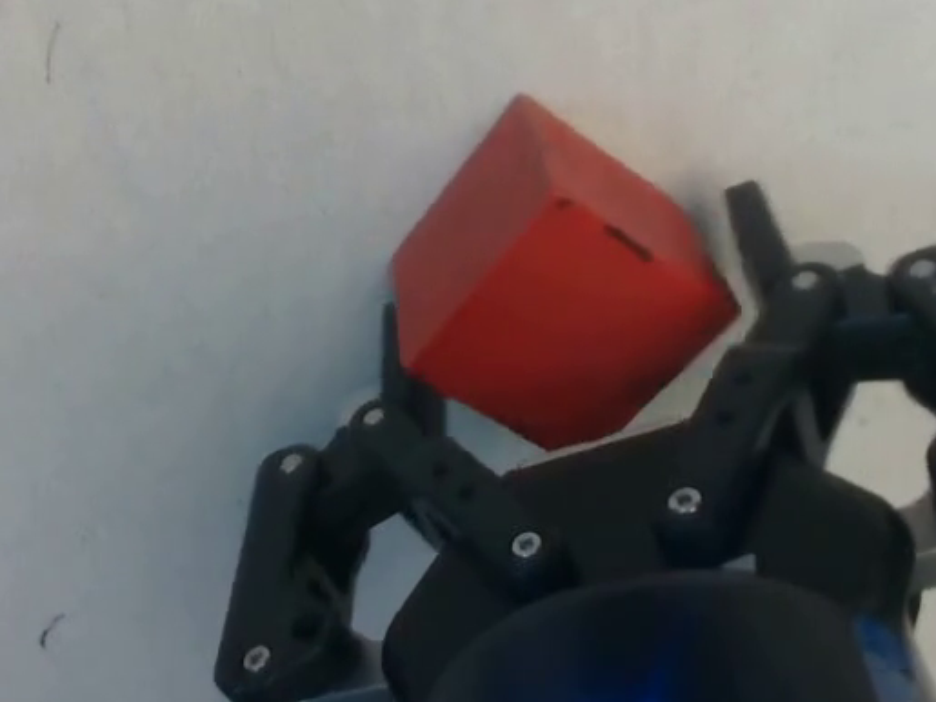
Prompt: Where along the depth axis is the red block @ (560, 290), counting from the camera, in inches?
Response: 8.2

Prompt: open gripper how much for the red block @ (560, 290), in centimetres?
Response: 6.6

